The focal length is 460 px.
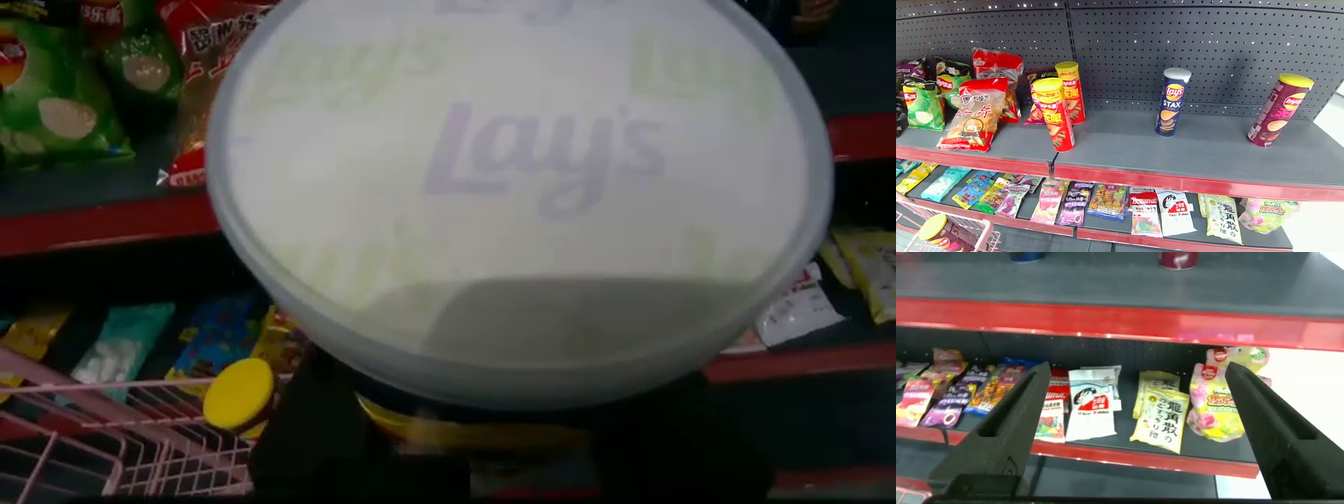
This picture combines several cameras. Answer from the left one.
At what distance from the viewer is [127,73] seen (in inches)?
23.19

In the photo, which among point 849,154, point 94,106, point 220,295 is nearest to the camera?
point 849,154

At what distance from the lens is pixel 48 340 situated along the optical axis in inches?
34.96

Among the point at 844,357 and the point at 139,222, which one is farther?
the point at 844,357

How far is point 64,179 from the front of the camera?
536 millimetres

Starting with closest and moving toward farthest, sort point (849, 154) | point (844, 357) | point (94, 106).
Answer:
1. point (849, 154)
2. point (94, 106)
3. point (844, 357)

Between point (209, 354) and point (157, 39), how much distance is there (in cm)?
51.1

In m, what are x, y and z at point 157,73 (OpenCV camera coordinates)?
(-0.377, -0.242, 0.590)

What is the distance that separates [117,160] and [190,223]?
17.6cm

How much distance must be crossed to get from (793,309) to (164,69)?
98.2 cm

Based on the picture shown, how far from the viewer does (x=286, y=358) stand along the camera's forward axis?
2.547ft

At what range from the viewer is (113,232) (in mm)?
490

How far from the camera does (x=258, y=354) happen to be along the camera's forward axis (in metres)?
0.791

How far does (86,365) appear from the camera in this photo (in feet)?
2.655

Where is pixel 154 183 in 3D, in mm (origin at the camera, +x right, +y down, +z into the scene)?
(-324, -83, 503)

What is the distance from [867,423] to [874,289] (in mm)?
338

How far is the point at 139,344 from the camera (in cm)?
85.3

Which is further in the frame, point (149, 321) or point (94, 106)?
point (149, 321)

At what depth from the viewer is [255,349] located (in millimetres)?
805

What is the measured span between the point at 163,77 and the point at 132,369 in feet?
1.770

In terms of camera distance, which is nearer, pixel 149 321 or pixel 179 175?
pixel 179 175

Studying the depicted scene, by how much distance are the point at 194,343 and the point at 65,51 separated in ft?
1.640

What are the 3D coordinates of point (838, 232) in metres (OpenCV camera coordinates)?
(0.699, -0.050, 0.811)
